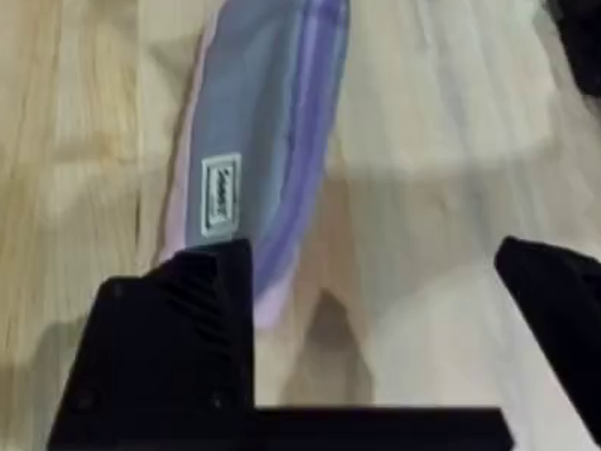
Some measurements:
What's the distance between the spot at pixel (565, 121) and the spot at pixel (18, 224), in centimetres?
Close to 43.1 centimetres.
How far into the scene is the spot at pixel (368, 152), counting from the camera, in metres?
Estimated at 0.379 metres.
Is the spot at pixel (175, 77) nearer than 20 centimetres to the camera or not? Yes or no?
no
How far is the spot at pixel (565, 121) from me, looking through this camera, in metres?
It's roughly 0.480 metres from the lens.
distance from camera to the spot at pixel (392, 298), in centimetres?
Depth: 34.8 centimetres.
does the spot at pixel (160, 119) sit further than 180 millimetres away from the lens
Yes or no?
yes
